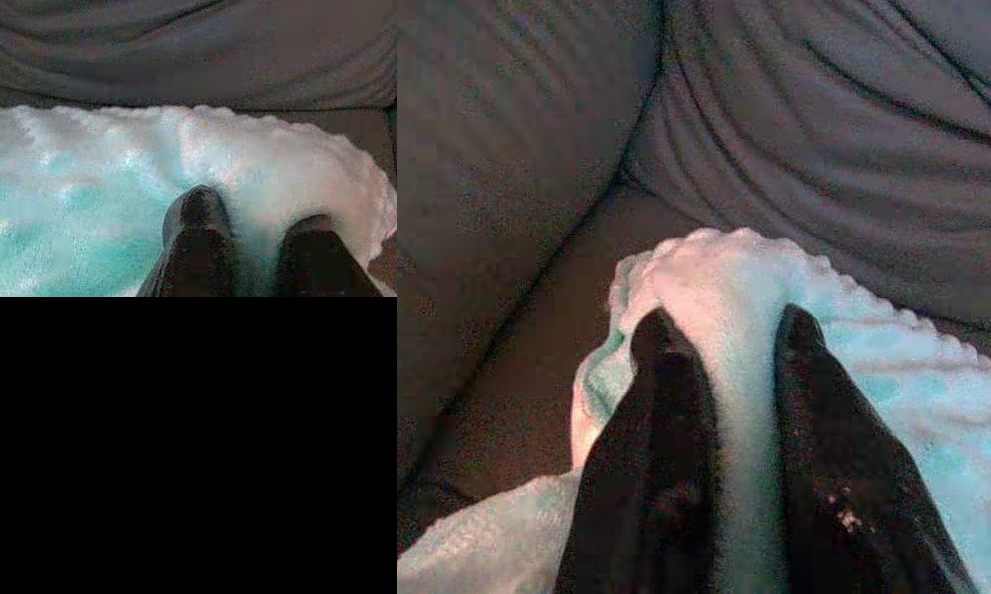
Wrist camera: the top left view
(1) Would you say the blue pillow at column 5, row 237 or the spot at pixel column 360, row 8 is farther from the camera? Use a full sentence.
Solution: Between the blue pillow at column 5, row 237 and the spot at pixel column 360, row 8, the more distant from the lens is the spot at pixel column 360, row 8.
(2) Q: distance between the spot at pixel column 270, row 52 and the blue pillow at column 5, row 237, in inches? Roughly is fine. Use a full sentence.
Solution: distance from the spot at pixel column 270, row 52 to the blue pillow at column 5, row 237 is roughly 14 inches
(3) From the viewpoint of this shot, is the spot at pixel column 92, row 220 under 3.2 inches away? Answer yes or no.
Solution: no
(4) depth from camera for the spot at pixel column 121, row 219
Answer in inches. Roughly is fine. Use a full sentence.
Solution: The spot at pixel column 121, row 219 is at a depth of 4 inches.
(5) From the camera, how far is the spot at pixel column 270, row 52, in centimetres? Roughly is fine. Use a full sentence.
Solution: From where the picture was taken, the spot at pixel column 270, row 52 is about 43 centimetres away.
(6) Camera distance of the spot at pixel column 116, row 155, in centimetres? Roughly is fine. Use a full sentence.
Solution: The spot at pixel column 116, row 155 has a depth from the camera of 13 centimetres.
